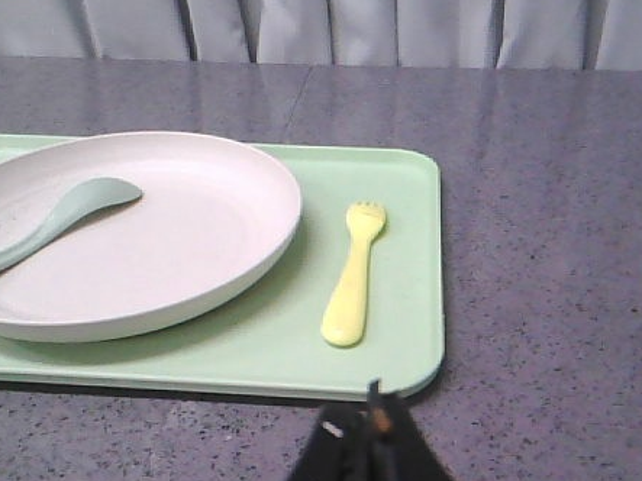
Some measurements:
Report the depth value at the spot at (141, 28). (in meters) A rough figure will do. 0.78 meters from the camera.
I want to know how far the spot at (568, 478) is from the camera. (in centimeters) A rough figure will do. 30 centimeters from the camera.
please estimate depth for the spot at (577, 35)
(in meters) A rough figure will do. It's 0.74 meters away.
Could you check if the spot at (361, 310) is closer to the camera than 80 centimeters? Yep.
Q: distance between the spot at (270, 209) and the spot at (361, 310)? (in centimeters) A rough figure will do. Looks like 12 centimeters.
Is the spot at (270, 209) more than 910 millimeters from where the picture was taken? Nope.
